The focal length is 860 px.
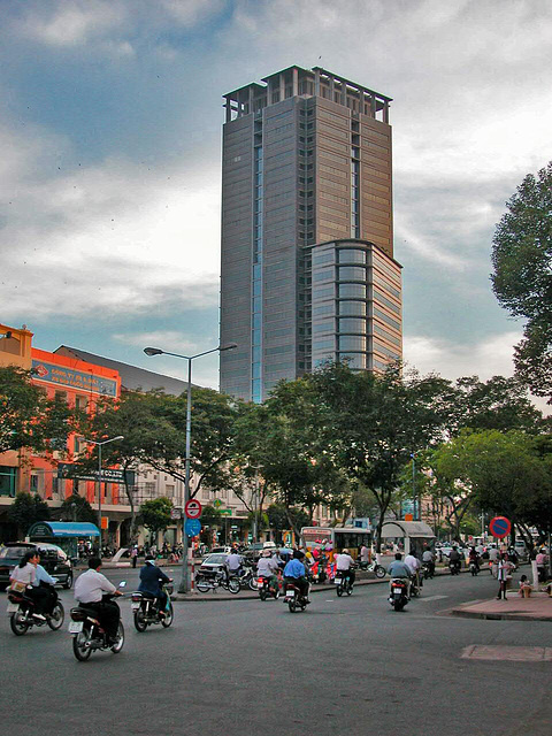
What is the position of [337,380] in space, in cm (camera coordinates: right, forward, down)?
(317, 4412, 62)

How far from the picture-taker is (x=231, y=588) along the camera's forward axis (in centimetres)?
3197

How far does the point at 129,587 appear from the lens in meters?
33.7

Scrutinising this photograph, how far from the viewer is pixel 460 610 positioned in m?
24.3

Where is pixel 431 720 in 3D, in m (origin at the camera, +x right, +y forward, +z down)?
(1.58, 8.69, 3.58)

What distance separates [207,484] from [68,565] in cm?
2570

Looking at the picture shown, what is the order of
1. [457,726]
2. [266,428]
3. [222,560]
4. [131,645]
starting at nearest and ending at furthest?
[457,726], [131,645], [222,560], [266,428]

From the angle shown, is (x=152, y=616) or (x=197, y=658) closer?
(x=197, y=658)

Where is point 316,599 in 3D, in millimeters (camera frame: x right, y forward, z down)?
(1422, 29797, 8071)

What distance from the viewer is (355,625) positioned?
19672mm

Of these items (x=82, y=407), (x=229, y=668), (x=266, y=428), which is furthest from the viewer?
(x=82, y=407)

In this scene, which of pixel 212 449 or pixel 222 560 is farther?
pixel 212 449

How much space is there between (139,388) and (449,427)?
22.5m

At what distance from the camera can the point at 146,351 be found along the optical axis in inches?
1316

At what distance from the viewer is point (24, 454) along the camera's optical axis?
186ft

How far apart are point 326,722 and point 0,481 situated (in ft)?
185

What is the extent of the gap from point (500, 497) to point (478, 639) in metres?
25.3

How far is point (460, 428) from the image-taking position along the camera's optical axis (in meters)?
59.2

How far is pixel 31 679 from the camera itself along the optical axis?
36.8 feet

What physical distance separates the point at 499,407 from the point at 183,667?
50651 millimetres

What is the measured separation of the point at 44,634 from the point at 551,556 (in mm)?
36759

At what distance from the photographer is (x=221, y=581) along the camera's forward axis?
1299 inches

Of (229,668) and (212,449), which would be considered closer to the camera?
(229,668)
